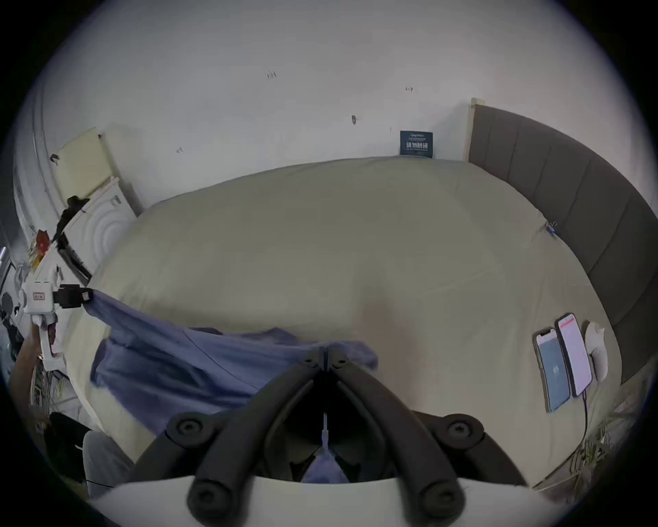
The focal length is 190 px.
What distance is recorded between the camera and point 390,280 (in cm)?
31.2

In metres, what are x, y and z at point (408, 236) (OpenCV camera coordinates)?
(0.164, -0.057, 0.378)

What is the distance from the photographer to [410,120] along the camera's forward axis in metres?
0.706

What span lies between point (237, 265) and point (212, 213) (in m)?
0.362

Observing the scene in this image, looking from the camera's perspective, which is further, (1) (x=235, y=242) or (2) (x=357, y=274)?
(1) (x=235, y=242)

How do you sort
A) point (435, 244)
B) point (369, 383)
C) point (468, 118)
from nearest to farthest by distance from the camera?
point (369, 383), point (435, 244), point (468, 118)

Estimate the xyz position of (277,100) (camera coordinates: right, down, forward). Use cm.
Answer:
(-23.6, -74.0, 65.5)

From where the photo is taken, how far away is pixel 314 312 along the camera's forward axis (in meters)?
0.291

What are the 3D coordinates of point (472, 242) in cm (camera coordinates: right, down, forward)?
(29.9, -4.5, 33.6)

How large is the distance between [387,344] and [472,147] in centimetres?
97.8

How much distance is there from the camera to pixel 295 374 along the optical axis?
0.256 ft

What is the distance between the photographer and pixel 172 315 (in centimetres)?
30.8

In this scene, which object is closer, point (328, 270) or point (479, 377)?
point (479, 377)

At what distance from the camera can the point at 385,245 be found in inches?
14.58

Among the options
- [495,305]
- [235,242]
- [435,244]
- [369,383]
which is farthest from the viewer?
[235,242]

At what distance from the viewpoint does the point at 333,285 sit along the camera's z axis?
0.321 m

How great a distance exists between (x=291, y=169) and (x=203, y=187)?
59.9 centimetres

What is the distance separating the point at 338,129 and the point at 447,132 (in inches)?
21.80

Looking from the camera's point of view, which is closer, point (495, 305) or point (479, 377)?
point (479, 377)

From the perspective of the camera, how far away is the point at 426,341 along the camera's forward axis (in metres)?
0.234

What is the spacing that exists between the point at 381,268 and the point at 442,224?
200mm

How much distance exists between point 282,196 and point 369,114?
1.910 feet

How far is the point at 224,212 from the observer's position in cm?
58.2
